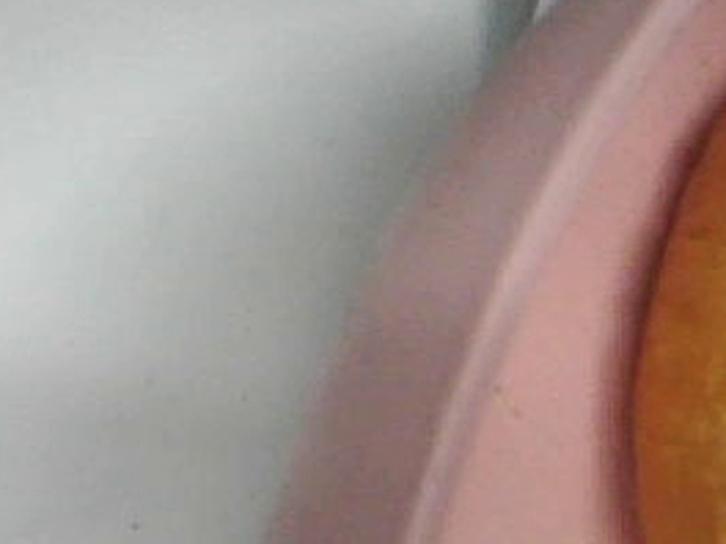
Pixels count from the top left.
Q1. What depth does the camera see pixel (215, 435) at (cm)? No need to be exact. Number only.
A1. 22

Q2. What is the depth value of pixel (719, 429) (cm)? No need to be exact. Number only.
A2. 14

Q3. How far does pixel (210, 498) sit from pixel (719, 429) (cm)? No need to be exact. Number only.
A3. 10

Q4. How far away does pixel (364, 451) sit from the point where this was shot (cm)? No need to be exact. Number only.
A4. 10

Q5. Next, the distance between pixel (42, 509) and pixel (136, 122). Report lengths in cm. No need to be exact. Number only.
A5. 6

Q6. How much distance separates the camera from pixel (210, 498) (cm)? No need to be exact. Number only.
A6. 22

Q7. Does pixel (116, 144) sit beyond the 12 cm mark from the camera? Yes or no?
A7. Yes.

